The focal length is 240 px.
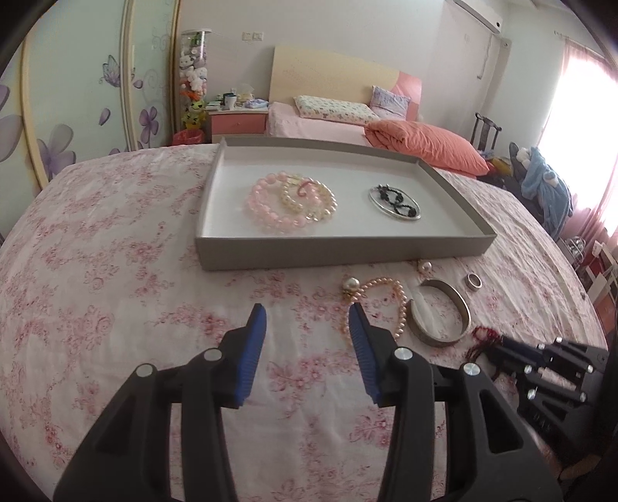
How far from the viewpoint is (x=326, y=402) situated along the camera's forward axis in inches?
4.79

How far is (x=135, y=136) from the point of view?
3.471ft

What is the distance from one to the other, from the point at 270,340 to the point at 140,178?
28.1cm

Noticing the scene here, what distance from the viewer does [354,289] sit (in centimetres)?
17.9

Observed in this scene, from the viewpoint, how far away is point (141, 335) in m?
0.126

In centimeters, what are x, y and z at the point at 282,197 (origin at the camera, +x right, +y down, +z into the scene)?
(-2.6, -5.7, 24.5)

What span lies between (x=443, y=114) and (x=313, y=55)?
1.674 meters

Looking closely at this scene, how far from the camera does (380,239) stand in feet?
0.600

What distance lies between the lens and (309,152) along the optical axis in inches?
12.90

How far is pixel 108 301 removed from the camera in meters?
0.135

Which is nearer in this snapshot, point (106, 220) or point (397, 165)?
point (106, 220)

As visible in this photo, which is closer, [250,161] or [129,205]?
[129,205]

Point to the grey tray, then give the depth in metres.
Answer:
[340, 251], 0.185 metres

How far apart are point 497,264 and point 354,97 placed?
2.172m

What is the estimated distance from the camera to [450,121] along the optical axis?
2192mm

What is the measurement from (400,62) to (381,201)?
2.425m

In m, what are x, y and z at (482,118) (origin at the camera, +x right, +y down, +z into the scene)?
(1.890, -1.449, 1.735)
